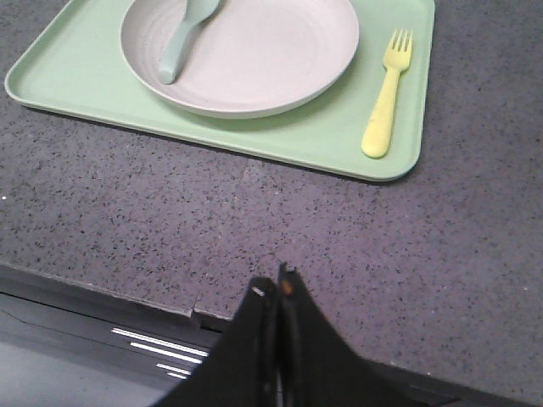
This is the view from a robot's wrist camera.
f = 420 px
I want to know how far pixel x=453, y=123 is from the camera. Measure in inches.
14.6 inches
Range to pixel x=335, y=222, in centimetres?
31.9 centimetres
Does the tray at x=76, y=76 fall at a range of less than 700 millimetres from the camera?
yes
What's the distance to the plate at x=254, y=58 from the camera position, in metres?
0.412 metres
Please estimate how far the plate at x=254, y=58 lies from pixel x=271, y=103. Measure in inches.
2.4 inches
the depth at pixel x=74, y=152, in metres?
0.355 metres
